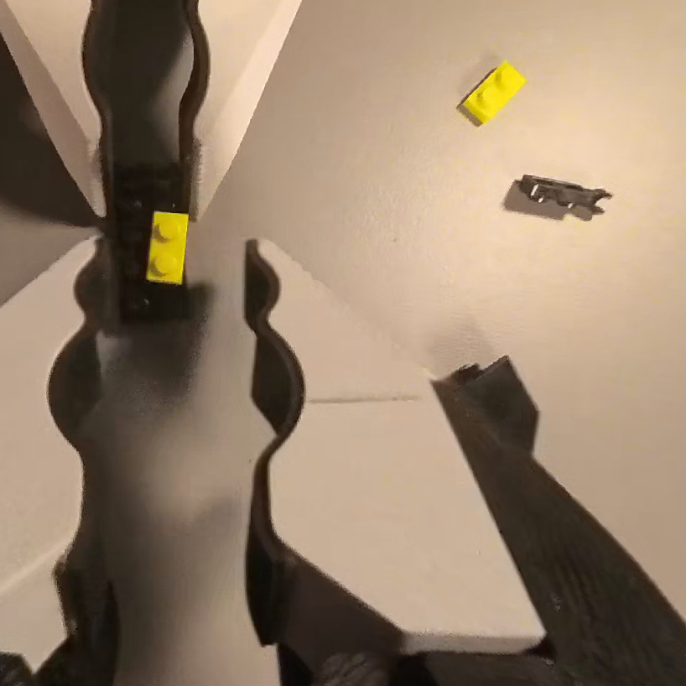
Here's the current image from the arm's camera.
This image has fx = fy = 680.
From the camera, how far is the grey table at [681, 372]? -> 19.9 centimetres
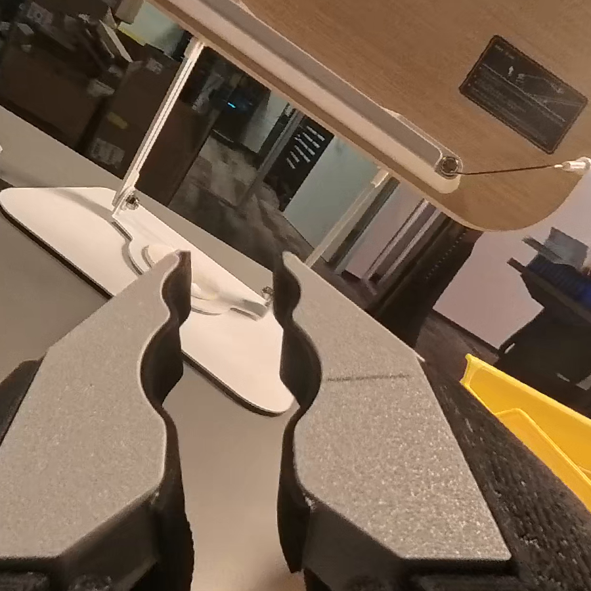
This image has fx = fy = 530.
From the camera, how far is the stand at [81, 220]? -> 35.3 centimetres
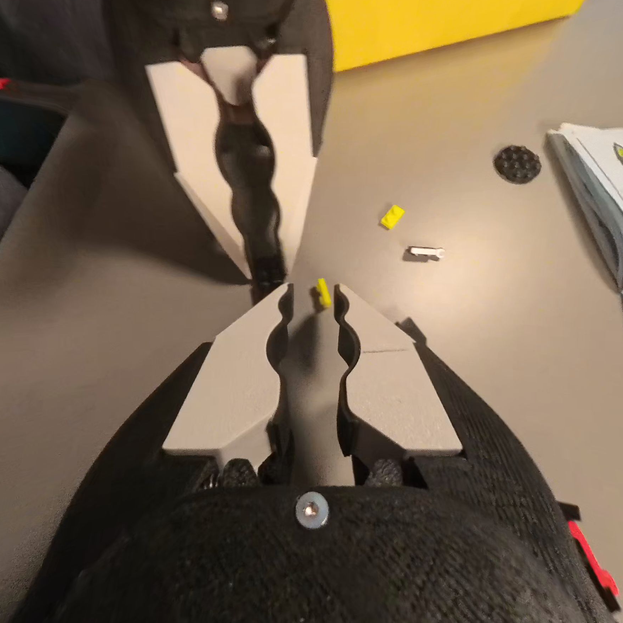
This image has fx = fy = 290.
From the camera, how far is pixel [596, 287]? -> 18.1 centimetres
